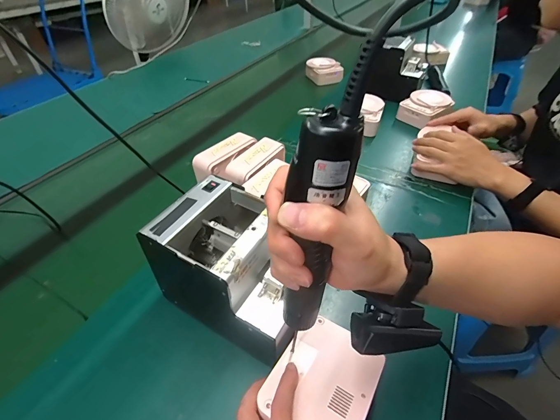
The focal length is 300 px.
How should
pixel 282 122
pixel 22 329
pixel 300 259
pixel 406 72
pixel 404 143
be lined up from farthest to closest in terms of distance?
1. pixel 282 122
2. pixel 406 72
3. pixel 404 143
4. pixel 22 329
5. pixel 300 259

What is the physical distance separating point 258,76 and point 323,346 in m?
1.00

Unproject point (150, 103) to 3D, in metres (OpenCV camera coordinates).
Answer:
(-0.510, -0.418, 1.194)

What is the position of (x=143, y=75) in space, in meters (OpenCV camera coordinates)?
(-0.515, -0.509, 1.148)

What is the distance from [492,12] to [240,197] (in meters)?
2.28

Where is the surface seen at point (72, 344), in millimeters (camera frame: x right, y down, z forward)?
(-278, 180, 406)

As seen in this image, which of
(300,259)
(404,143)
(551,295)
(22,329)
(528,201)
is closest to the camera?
(300,259)

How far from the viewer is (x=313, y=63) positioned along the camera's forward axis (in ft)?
3.44

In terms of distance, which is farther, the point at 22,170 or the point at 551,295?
the point at 22,170

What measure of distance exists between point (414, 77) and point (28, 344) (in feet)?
3.31

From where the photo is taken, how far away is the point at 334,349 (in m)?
0.34

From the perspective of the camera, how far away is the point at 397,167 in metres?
0.67

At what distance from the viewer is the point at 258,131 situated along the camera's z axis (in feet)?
3.56

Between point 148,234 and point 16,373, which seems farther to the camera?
point 16,373

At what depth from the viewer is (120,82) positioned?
116.5 cm

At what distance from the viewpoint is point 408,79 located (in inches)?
33.86

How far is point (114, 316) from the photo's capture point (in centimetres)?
44.2

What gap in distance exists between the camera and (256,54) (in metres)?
1.40

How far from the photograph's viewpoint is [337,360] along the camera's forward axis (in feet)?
1.08

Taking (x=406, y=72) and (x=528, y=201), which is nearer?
(x=528, y=201)

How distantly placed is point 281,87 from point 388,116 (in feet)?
1.41

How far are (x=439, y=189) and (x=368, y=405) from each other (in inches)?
18.20

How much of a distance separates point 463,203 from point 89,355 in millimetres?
665
